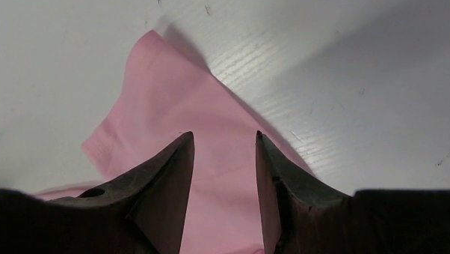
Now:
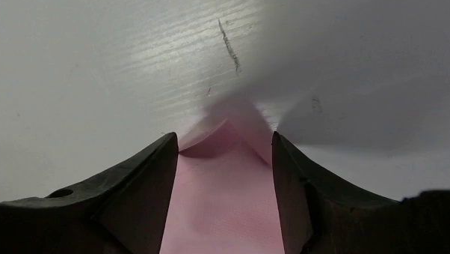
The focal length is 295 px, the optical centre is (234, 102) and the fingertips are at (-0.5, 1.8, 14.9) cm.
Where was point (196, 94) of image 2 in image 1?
[140, 27]
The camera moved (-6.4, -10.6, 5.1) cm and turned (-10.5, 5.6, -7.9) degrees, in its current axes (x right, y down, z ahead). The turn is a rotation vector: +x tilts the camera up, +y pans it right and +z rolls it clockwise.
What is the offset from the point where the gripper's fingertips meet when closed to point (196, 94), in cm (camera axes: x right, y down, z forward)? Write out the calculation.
Match in image 1: (140, 27)
Lens distortion: small
Without the rotation = (140, 27) rotated by (10.5, -5.6, 7.9) degrees = (115, -54)
Disparity in y = -54 - 94 = -148 px
Pixels from centre = -54 - 102 = -156 px
Depth = (focal length × move down - pixels from centre × move ahead) / disparity = (295 × (-10.6) - (-156) × 5.1) / (-148) = (-3127 - (-795.6)) / (-148) = -2331.4 / (-148) = 15.8 cm
Right of the camera = (x - centre x) × depth / focal length = (196 - 234) × 15.8 / 295 = -2.0 cm
Down from the camera = (y - centre y) × depth / focal length = (94 - 102) × 15.8 / 295 = -0.4 cm
Offset = (right, down, depth) - fingertips = (-2.0, -0.4, 15.8) - (-0.5, 1.8, 14.9) = (-1.5, -2.2, 0.9) cm
Would closing now pinch that exact spot? no
